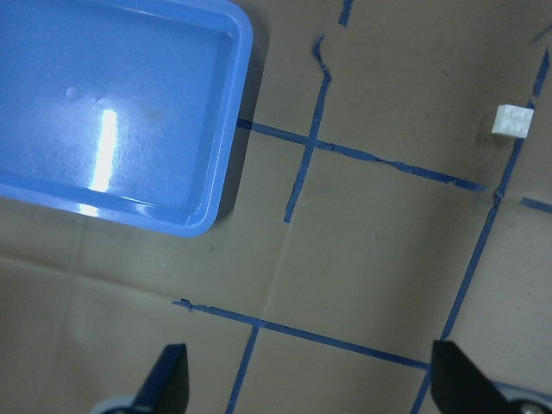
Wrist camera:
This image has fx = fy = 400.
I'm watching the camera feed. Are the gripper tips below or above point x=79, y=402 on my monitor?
above

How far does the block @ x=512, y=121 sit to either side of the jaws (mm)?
right 252

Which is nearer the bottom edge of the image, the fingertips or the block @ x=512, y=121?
the fingertips

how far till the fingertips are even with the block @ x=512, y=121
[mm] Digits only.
300

